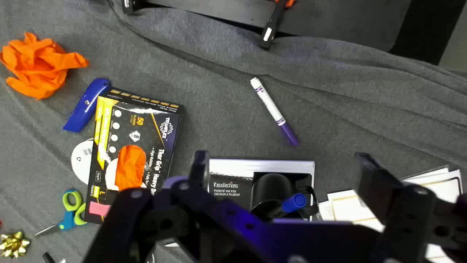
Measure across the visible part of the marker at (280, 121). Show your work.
Physical span: about 13.7 cm
Endpoints: (252, 78), (296, 145)
Span in pixels = sqrt((296 - 252)^2 + (145 - 78)^2) = 80 px
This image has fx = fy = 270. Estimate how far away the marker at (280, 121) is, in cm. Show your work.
Depth = focal length * physical span / span in pixels = 270 * 13.7 / 80 = 46.2 cm
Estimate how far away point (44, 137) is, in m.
0.549
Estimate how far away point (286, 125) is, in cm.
45.7
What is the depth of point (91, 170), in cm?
46.1
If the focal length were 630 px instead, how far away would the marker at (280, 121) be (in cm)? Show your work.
Depth = focal length * physical span / span in pixels = 630 * 13.7 / 80 = 107.9 cm
